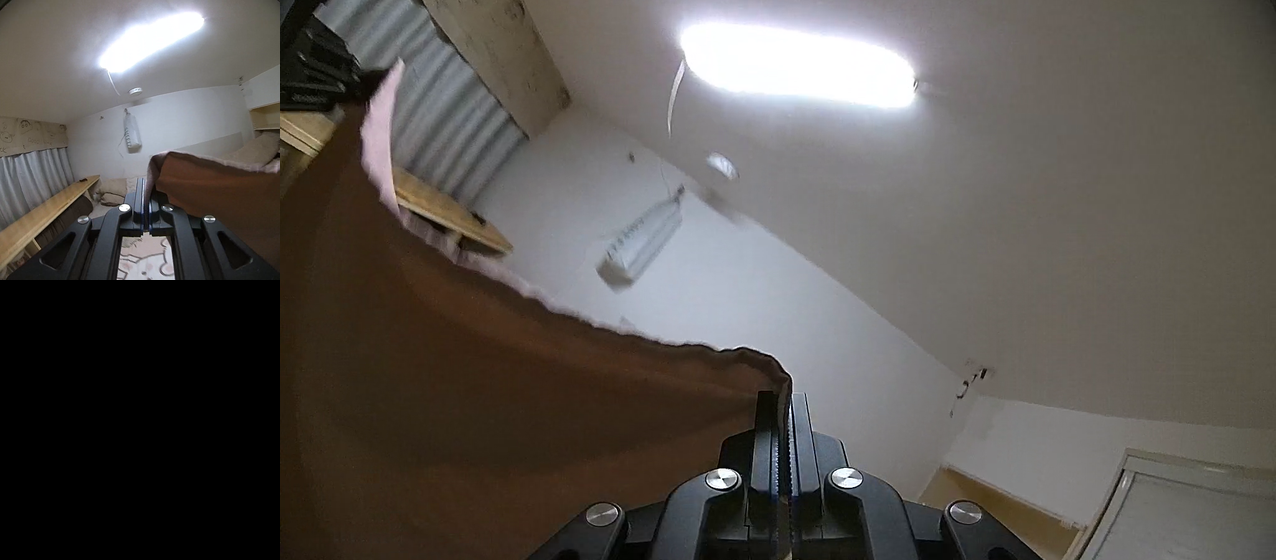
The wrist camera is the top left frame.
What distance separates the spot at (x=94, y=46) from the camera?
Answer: 43 cm
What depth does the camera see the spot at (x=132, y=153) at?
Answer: 133 cm
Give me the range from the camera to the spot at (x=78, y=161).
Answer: 135 cm
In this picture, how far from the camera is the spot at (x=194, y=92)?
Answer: 131 cm
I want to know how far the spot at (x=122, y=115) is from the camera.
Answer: 134 cm
